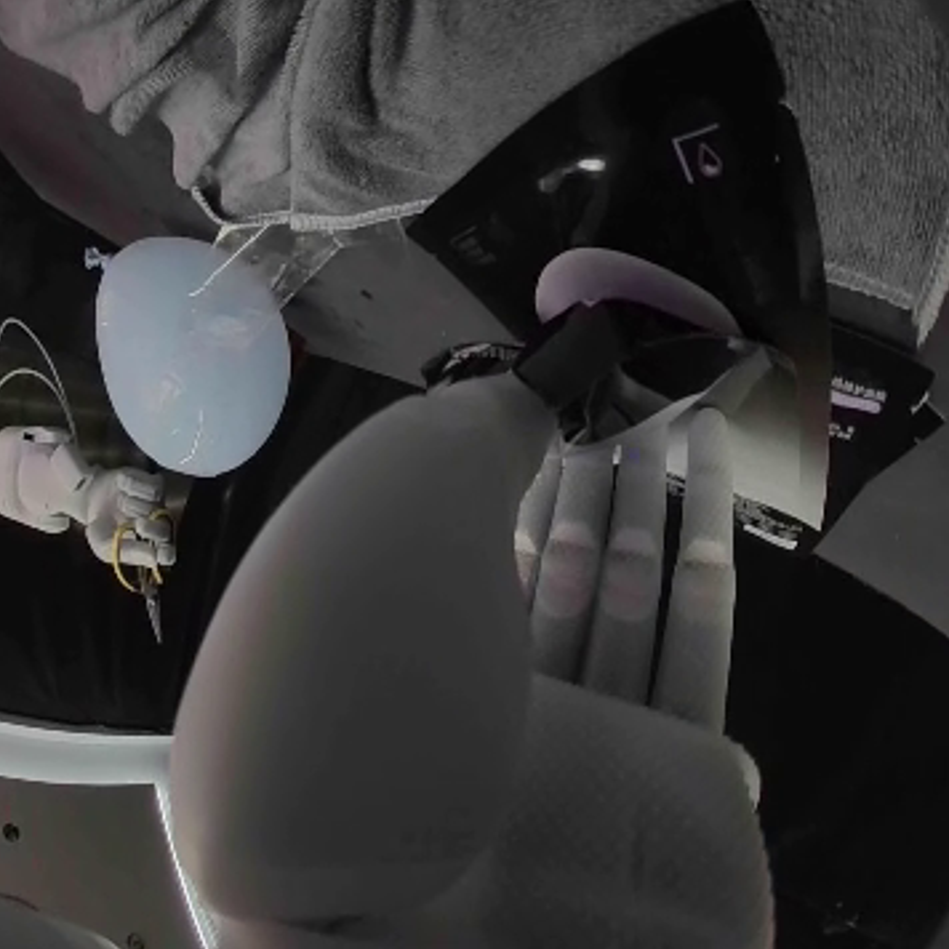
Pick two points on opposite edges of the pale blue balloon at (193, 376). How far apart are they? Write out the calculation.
Physical size ~ 16.6 cm
Endpoints: (193, 241), (193, 473)
Apparent size = 473 - 241 = 232 px
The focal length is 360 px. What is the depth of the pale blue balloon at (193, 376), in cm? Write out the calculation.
Depth = focal length * physical size / apparent size = 360 * 16.6 / 232 = 25.8 cm
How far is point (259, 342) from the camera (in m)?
0.28
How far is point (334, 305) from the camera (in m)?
0.31
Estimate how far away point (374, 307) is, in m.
0.27
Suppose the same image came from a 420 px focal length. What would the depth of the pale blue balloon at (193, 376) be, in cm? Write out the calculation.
Depth = focal length * physical size / apparent size = 420 * 16.6 / 232 = 30.1 cm
